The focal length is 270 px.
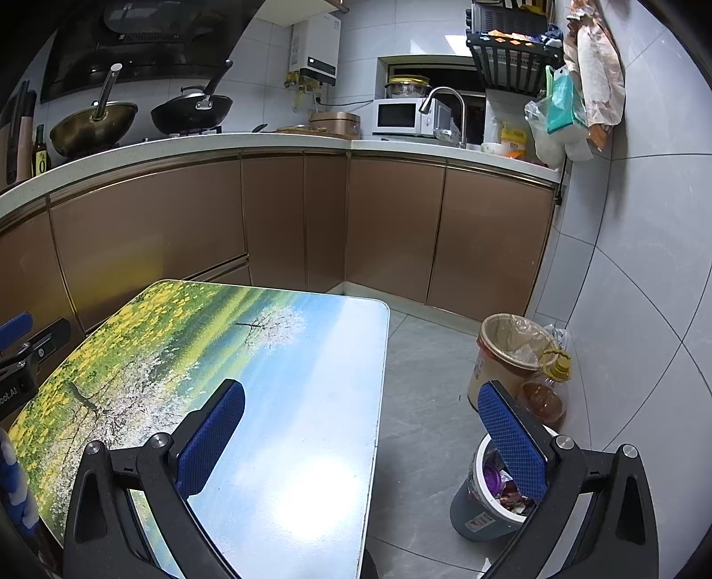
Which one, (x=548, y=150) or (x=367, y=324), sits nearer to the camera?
(x=367, y=324)

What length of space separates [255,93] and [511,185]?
1376mm

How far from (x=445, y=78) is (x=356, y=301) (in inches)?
73.80

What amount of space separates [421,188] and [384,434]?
36.97 inches

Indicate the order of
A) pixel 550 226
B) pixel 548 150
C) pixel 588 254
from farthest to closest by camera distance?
pixel 550 226, pixel 588 254, pixel 548 150

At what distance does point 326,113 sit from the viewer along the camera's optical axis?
1.373m

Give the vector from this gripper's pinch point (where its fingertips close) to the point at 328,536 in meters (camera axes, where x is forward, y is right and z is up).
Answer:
(0.043, -0.029, -0.164)

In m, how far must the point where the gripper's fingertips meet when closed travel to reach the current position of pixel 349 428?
0.182

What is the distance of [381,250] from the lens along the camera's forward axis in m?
1.280

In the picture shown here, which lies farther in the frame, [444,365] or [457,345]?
[457,345]

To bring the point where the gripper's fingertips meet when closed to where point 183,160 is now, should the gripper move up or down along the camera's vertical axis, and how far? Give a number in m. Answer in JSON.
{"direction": "up", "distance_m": 0.399}

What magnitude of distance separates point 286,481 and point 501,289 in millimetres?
1098

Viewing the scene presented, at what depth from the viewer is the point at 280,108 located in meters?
1.290

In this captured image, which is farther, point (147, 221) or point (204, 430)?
point (147, 221)

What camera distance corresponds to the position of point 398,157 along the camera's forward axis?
1041mm

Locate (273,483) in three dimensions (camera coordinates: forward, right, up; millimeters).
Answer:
(215, -86, -173)

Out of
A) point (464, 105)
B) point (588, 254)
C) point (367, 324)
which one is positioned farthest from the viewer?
point (464, 105)

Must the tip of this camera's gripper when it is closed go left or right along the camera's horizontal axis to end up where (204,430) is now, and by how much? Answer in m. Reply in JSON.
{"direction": "left", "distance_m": 0.052}

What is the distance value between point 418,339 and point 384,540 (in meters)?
0.853

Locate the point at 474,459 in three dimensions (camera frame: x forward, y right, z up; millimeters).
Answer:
(435, 216, -299)

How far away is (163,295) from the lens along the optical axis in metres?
0.510

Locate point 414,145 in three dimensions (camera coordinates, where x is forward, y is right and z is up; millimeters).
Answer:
(975, 217, 644)

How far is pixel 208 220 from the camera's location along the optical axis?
660 mm

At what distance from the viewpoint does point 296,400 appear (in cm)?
31.1

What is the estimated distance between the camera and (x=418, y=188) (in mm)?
1061

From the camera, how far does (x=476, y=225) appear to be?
3.293 feet

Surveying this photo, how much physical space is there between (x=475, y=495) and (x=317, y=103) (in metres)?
2.127
